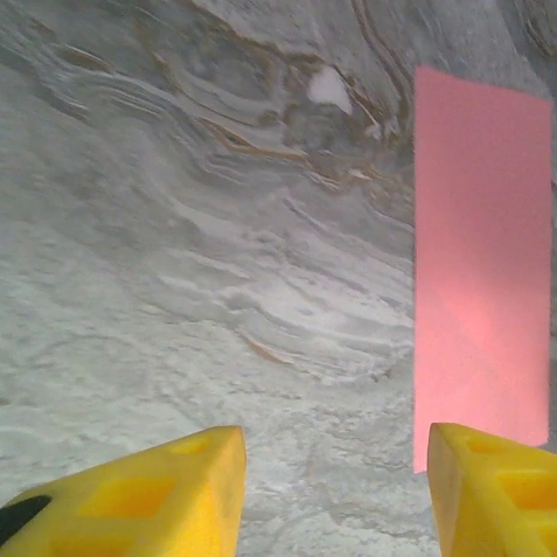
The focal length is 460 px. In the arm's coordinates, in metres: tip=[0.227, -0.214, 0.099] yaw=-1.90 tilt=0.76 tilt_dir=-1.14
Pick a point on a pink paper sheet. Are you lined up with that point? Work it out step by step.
Pink paper sheet: at (481, 136)
Going straight down, the gripper lands at: (199, 385)
Gap right in the image ~ 0.150 m
Gap up in the image ~ 0.119 m
Image right, in the arm's axes = (cos(yaw), sin(yaw)) = (cos(-1.90), sin(-1.90)) = (-0.323, -0.946)
Image up, in the arm's axes = (-sin(yaw), cos(yaw)) = (0.946, -0.323)
Move = gap right * image right + gap up * image up = 0.150 * (-0.323, -0.946) + 0.119 * (0.946, -0.323) = (0.064, -0.180) m
Goal = tip + move = (0.227, -0.214) + (0.064, -0.180) = (0.291, -0.394) m
Length of the move = sqrt(0.064**2 + (-0.180)**2) = 0.191 m
Lined up (within 0.02 m)? 0.191 >= 0.02, so no
